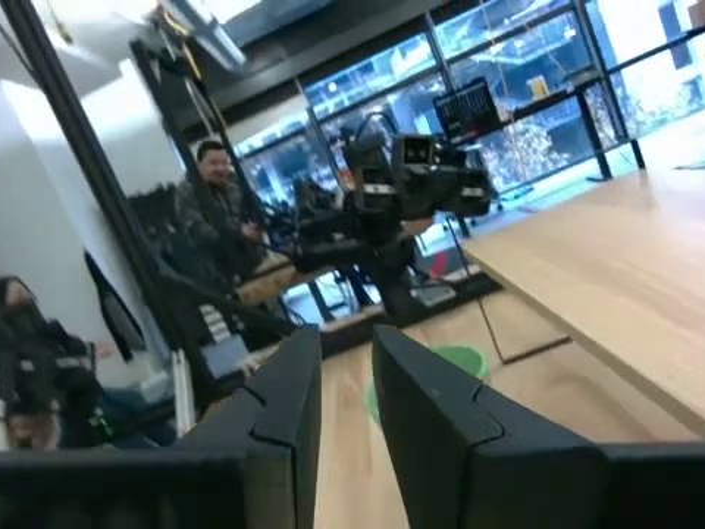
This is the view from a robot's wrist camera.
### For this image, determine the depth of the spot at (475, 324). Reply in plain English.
It's 0.69 m away.

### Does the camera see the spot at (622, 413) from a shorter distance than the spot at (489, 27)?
Yep

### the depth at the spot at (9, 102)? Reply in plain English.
Roughly 3.65 m.

